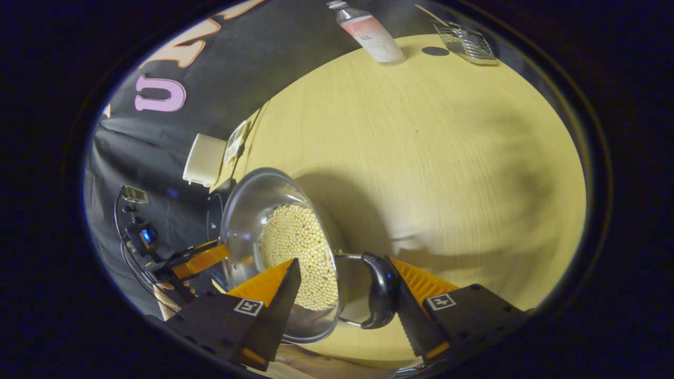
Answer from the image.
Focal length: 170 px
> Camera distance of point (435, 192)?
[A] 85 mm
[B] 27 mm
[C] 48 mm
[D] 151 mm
[D]
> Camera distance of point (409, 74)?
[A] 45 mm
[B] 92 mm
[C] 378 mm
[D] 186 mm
[D]
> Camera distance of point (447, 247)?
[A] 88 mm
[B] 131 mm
[B]
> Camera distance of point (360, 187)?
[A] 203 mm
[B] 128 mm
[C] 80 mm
[A]
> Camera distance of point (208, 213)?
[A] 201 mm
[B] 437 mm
[B]
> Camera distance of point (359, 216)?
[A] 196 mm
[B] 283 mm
[A]
